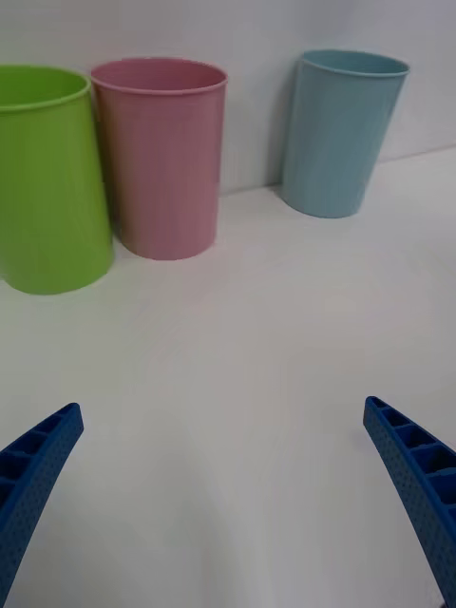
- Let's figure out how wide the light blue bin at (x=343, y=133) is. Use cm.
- 15.5 cm
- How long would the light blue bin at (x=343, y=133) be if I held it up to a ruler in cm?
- 27.1 cm
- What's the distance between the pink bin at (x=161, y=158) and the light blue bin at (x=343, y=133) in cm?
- 28.8 cm
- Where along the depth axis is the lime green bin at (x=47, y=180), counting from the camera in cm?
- 38.3 cm
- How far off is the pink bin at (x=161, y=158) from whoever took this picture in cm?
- 43.6 cm
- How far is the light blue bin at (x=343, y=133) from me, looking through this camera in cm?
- 55.2 cm
